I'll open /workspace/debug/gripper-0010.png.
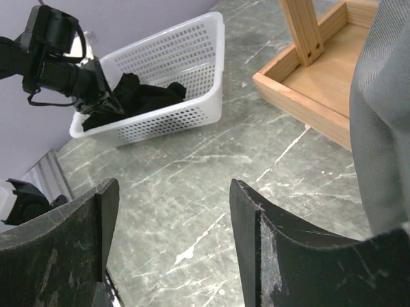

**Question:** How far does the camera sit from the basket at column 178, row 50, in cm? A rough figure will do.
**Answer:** 70cm.

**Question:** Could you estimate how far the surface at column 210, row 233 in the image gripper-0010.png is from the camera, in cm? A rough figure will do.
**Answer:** 47cm.

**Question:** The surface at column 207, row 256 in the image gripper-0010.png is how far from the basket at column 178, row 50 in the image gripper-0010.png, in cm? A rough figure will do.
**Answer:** 47cm.

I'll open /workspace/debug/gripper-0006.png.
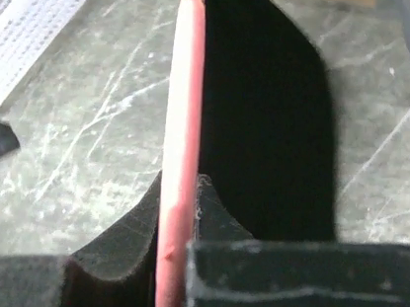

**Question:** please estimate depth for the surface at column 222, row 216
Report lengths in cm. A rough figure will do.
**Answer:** 10cm.

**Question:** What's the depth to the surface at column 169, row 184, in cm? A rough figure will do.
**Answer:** 9cm.

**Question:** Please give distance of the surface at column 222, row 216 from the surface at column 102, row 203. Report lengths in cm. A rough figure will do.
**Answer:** 41cm.

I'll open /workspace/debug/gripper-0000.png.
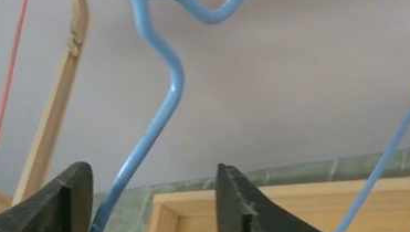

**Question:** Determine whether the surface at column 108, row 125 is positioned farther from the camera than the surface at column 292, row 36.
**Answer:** Yes.

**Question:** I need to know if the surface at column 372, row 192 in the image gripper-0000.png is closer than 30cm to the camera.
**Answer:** No.

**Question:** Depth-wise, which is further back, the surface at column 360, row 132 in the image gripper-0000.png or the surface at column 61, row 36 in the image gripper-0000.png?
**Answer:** The surface at column 360, row 132 in the image gripper-0000.png.

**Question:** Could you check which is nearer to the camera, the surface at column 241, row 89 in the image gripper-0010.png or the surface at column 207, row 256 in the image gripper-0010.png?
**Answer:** The surface at column 207, row 256 in the image gripper-0010.png.

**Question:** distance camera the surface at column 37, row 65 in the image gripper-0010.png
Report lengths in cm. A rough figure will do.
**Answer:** 44cm.

